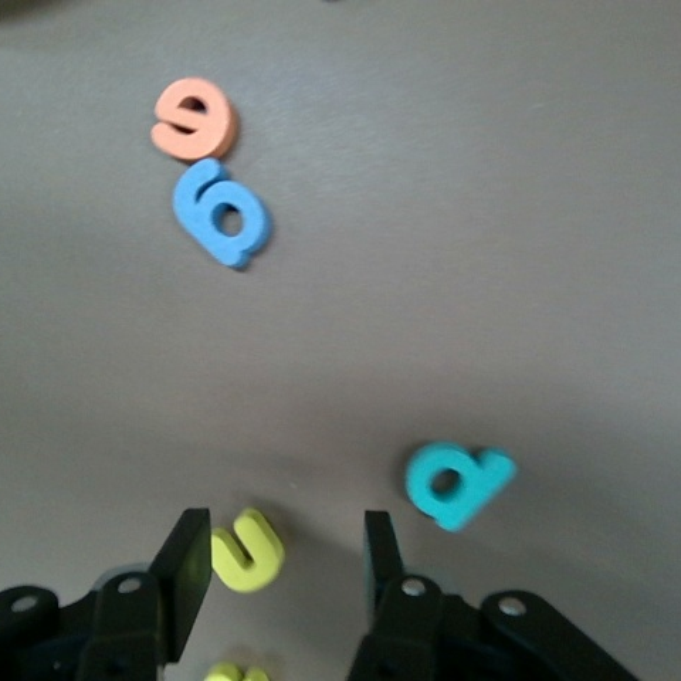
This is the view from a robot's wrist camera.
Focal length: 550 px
The orange letter width in centimetres?

~2.6 cm

Could you estimate how far the orange letter is from the camera in centimetres?

~17.8 cm

